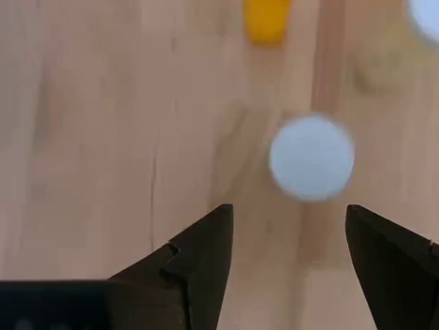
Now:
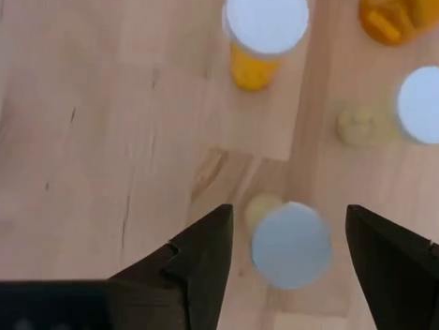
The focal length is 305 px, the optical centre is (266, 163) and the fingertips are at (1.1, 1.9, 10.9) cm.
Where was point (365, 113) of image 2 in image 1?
[383, 49]
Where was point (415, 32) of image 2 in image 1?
out of view
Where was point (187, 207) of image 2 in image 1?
[212, 160]
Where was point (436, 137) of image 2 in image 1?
out of view
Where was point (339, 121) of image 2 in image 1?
[359, 66]
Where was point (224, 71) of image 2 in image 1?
[239, 27]
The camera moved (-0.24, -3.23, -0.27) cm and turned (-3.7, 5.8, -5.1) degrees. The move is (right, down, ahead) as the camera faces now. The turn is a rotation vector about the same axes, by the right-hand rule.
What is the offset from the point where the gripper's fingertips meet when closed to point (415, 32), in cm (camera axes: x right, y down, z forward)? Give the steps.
Match in image 1: out of view, so can't triangulate
Estimated depth ~ 15.2 cm
Right of the camera = (x - centre x) * depth / focal length = (415 - 266) * 15.2 / 305 = 7.4 cm
Down from the camera = (y - centre y) * depth / focal length = (32 - 163) * 15.2 / 305 = -6.5 cm
From the fingertips = (right, down, depth) - fingertips = (7.4, -6.5, 15.2) - (1.1, 1.9, 10.9) = (6.3, -8.4, 4.3) cm
Would the fingertips close on that exact spot? no
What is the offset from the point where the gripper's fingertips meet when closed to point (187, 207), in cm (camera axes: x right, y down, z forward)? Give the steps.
Match in image 1: (212, 160)
Lens distortion: small
Without the rotation = (212, 160) rotated by (3.7, -5.8, 5.1) degrees = (181, 134)
Parallax in y = 134 - 207 = -73 px
Pixels from centre = 134 - 163 = -29 px
Depth = (focal length * move down - pixels from centre * move ahead) / parallax = (305 * (-3.23) - (-29) * (-0.27)) / (-73) = (-985.15 - 7.83) / (-73) = -992.98 / (-73) = 13.6 cm
Right of the camera = (x - centre x) * depth / focal length = (187 - 266) * 13.6 / 305 = -3.5 cm
Down from the camera = (y - centre y) * depth / focal length = (207 - 163) * 13.6 / 305 = 2.0 cm
From the fingertips = (right, down, depth) - fingertips = (-3.5, 2.0, 13.6) - (1.1, 1.9, 10.9) = (-4.6, 0.1, 2.7) cm
Would the fingertips close on that exact spot? no
